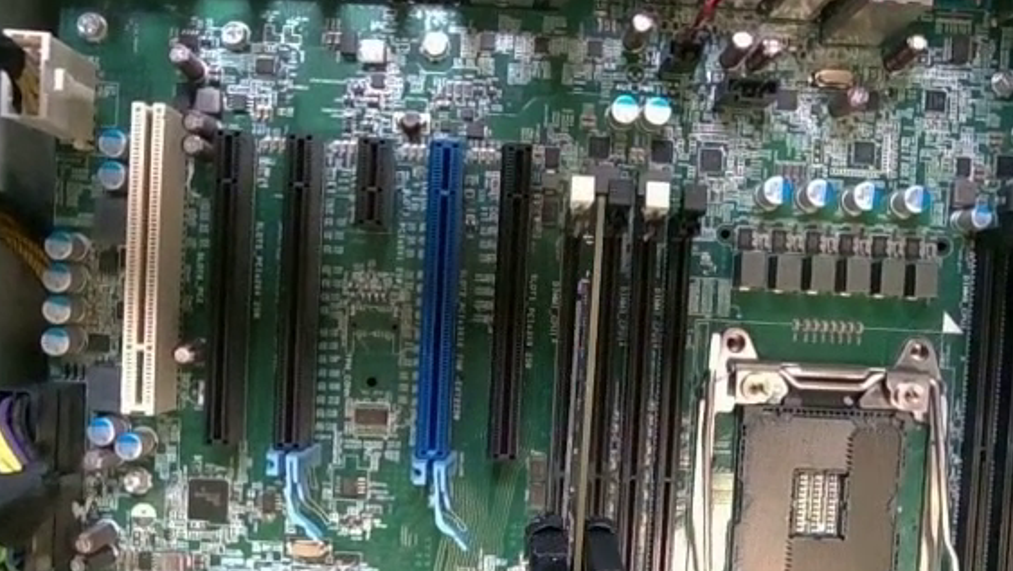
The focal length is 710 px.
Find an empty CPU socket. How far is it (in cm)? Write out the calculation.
Position in the image: (823, 494)
Edge pixels: (740, 499), (892, 509)
Size in pixels = sqrt((892 - 740)^2 + (509 - 499)^2) = 152 px
Physical size ≈ 4.7 cm
Distance = focal length * physical size / size in pixels = 710 * 4.7 / 152 = 22.0 cm
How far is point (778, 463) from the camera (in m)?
0.21
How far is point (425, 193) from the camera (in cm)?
20.8
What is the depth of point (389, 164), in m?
0.20
